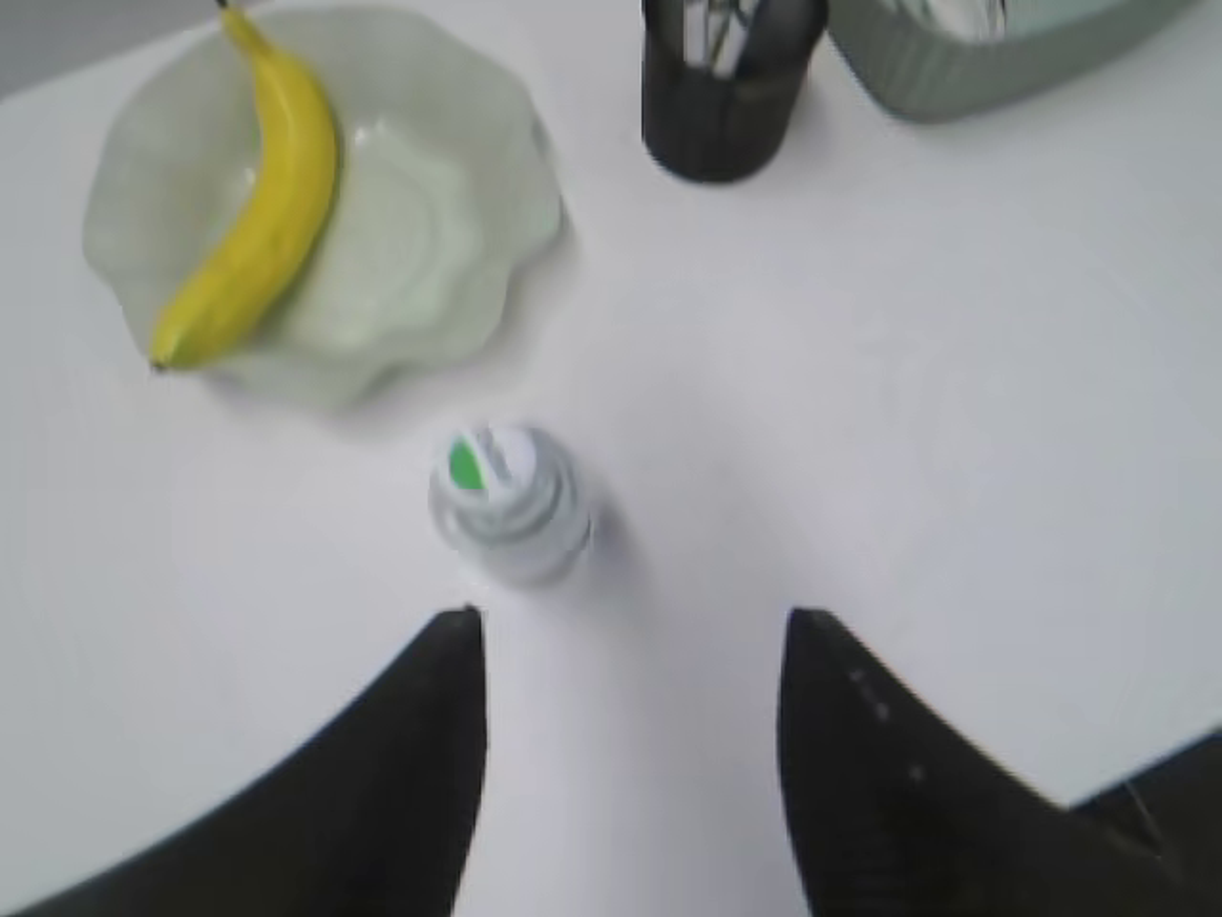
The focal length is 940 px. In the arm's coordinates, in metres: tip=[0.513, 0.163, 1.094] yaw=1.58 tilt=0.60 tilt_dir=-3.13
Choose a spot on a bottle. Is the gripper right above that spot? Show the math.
Bottle: at (510, 501)
Going straight down, the gripper lands at: (616, 649)
Error right in the image ≈ -0.034 m
Error up in the image ≈ 0.044 m
Image right, in the arm's axes = (cos(yaw), sin(yaw)) = (cos(1.58), sin(1.58)) = (-0.009, 1.000)
Image up, in the arm's axes = (-sin(yaw), cos(yaw)) = (-1.000, -0.009)
Move = error right × image right + error up × image up = -0.034 × (-0.009, 1.000) + 0.044 × (-1.000, -0.009) = (-0.044, -0.034) m
Goal = tip + move = (0.513, 0.163) + (-0.044, -0.034) = (0.469, 0.129) m
Length of the move = √((-0.044)² + (-0.034)²) = 0.056 m
Lined up (within 0.02 m)? 0.056 ≥ 0.02, so no
